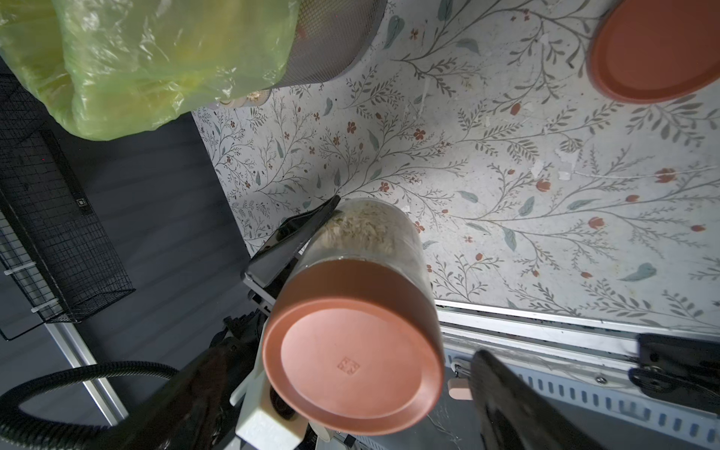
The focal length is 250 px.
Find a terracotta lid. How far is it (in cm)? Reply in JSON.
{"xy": [353, 342], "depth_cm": 10.5}
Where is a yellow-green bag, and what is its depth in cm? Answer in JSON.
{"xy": [121, 64], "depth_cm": 12.5}
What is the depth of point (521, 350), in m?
0.349
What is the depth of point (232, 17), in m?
0.140
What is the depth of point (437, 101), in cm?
29.7
